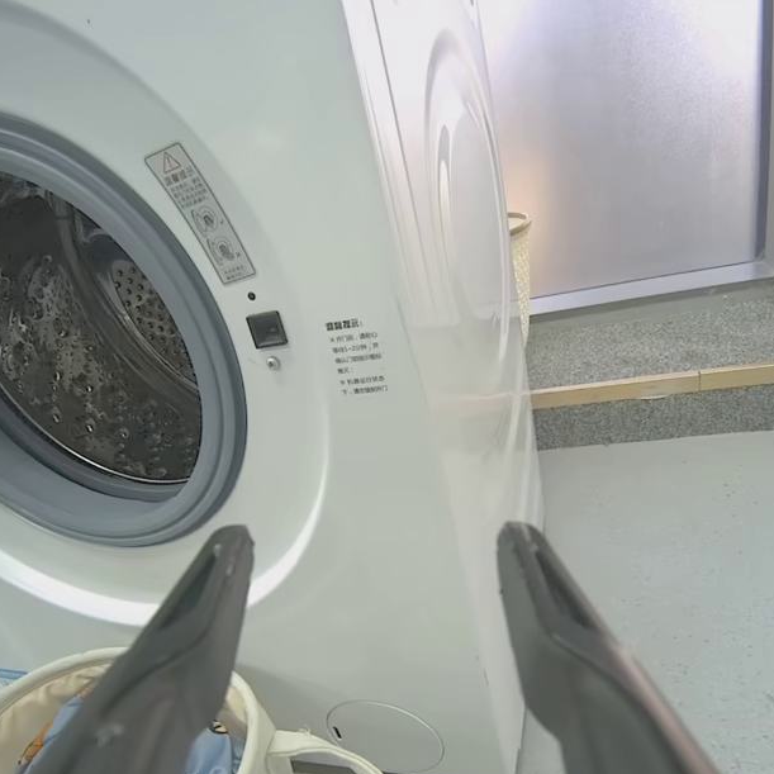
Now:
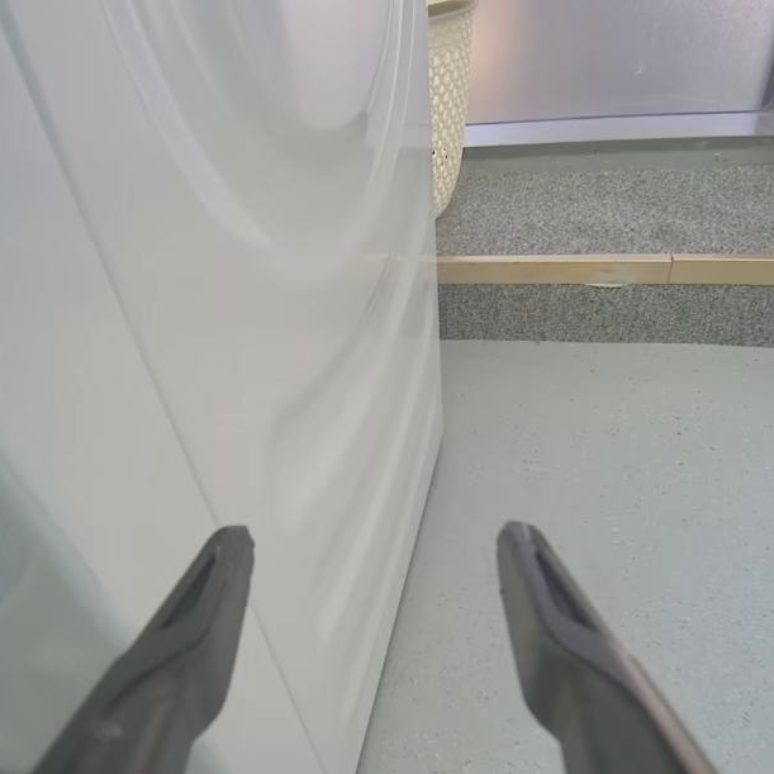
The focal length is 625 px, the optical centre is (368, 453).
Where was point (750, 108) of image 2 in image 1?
[746, 260]
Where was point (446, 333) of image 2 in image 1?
[538, 445]
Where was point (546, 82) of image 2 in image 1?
[586, 263]
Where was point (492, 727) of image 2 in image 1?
hidden
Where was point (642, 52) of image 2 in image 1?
[654, 234]
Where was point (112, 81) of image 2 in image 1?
[442, 316]
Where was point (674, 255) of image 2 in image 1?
[701, 369]
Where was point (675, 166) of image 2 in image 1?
[695, 308]
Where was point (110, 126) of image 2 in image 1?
[443, 329]
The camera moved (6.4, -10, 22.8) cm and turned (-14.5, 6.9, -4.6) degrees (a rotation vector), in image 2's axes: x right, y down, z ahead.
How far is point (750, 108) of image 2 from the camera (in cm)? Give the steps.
Same point in image 1: (746, 260)
Lens distortion: too large to triangulate
Estimated depth ≈ 78.0 cm
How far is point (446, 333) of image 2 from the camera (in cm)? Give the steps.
Same point in image 1: (538, 445)
Lens distortion: small
Corrected for the turn = (538, 445) rotated by (14.5, -6.9, 4.6) degrees = (470, 296)
Parallax in y = 296 - 333 = -37 px
Pixels from centre = 296 - 453 = -157 px
Depth = (focal length · move down - pixels from centre · move ahead) / parallax = (625 · (-10) - (-157) · 22.8) / (-37) = (-6250 - (-3579.6)) / (-37) = -2670.4 / (-37) = 72.2 cm
